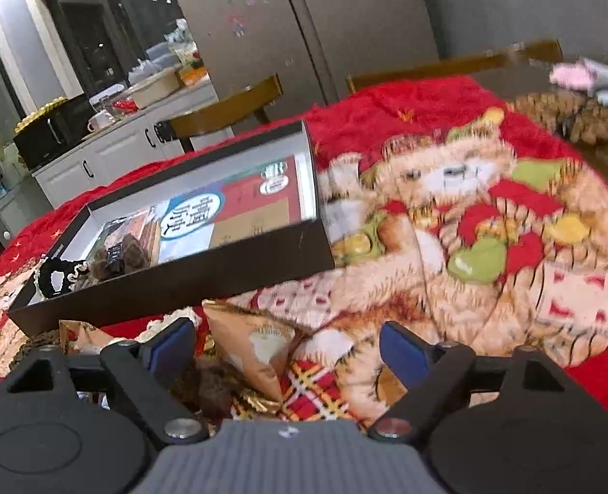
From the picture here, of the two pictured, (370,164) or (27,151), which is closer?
(370,164)

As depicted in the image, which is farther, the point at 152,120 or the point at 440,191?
the point at 152,120

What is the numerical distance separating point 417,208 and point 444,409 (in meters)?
0.21

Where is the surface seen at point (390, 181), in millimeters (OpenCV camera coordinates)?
(73, -55, 296)

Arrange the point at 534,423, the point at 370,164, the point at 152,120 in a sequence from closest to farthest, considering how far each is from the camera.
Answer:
1. the point at 534,423
2. the point at 370,164
3. the point at 152,120

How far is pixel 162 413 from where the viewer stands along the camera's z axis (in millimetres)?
60

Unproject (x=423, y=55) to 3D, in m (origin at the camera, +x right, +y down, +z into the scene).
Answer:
(0.492, -0.770, 1.261)

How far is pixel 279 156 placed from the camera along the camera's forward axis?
39.9 centimetres

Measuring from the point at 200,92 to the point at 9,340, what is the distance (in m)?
1.61

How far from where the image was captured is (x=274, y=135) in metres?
0.40

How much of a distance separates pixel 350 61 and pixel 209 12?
1.908 ft

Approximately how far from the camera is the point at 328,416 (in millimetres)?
153

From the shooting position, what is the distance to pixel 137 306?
9.90 inches

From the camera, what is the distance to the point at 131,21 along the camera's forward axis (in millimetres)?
1744

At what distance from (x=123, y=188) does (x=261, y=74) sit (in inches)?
41.13

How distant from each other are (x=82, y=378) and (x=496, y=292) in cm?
18.8

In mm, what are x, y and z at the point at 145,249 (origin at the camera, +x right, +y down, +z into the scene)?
(-159, 3, 340)

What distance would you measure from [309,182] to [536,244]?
0.674ft

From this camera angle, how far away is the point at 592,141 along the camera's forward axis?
26.1 centimetres

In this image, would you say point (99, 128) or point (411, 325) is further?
point (99, 128)

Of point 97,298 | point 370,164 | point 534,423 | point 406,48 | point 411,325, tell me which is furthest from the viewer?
point 406,48

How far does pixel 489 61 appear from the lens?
0.61 metres

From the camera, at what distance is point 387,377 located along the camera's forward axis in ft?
0.53
